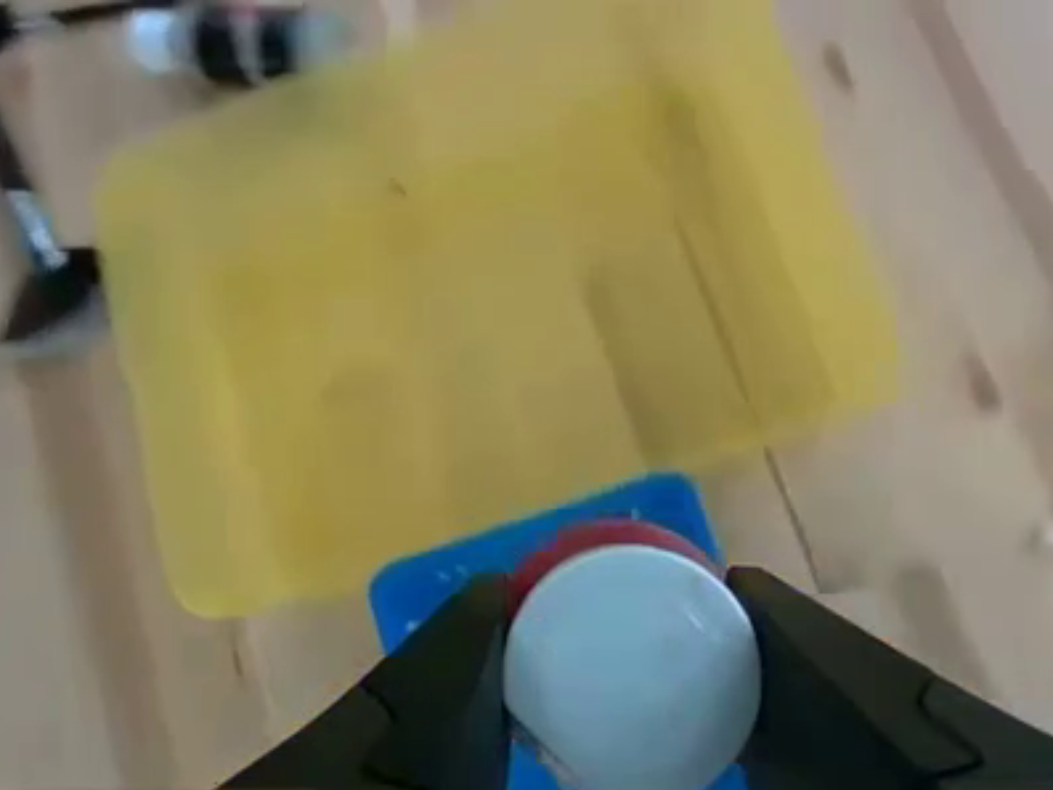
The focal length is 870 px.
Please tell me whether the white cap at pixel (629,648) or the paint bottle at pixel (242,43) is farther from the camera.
The paint bottle.
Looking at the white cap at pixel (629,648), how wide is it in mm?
26 mm.
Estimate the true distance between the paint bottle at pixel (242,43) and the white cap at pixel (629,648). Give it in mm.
373 mm.
